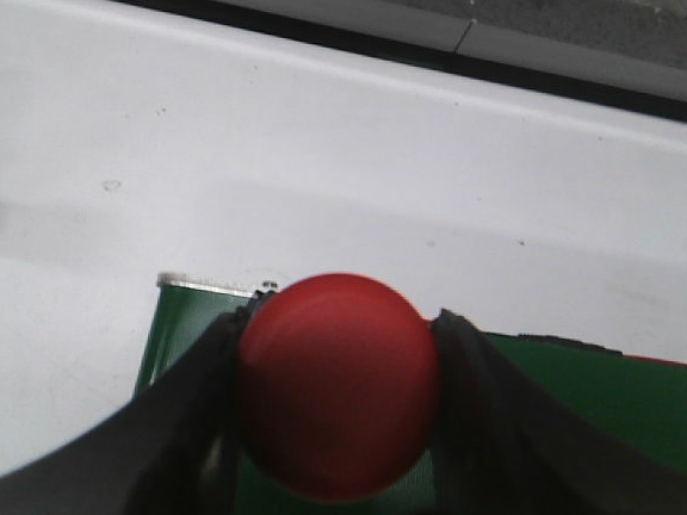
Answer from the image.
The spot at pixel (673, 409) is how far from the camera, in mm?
262 millimetres.
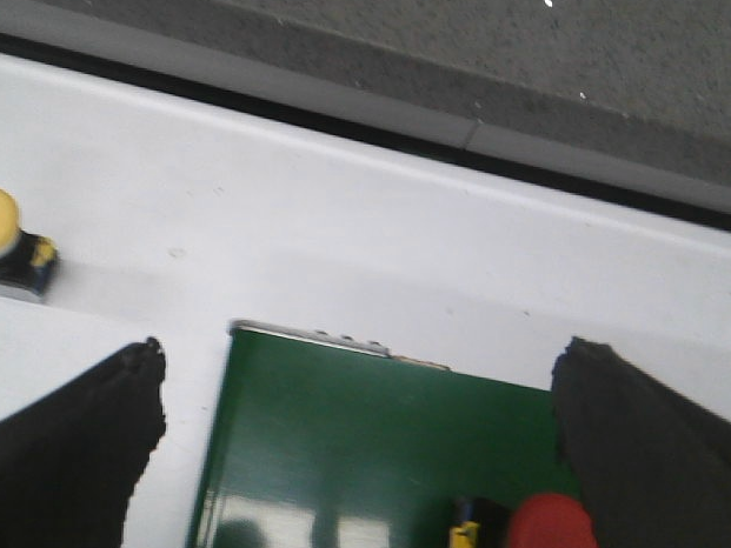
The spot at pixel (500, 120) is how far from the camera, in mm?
382 millimetres.
